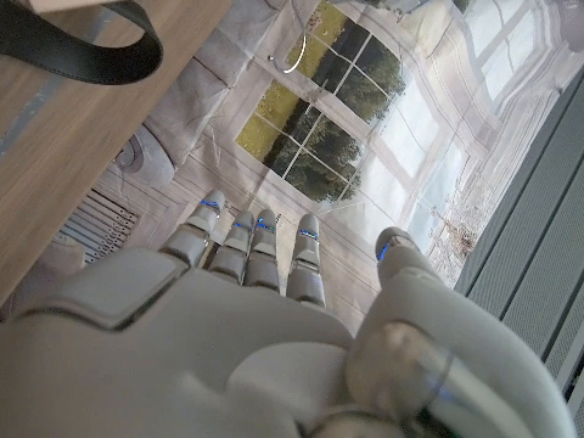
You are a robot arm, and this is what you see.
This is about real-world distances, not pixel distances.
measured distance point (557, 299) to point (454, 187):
90.8cm.
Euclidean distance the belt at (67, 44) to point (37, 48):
2.9cm.
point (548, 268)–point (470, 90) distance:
102.6cm.
